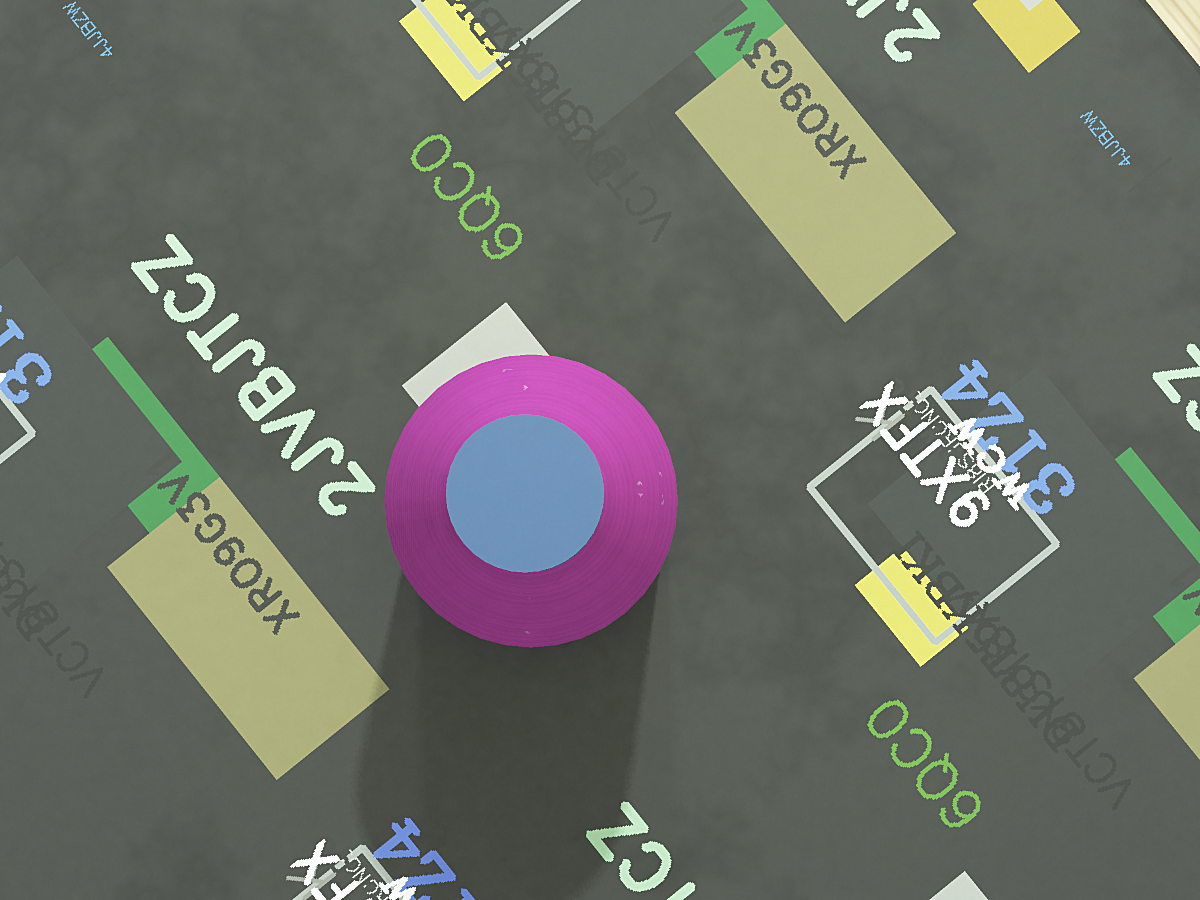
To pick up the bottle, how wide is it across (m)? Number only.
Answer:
0.060
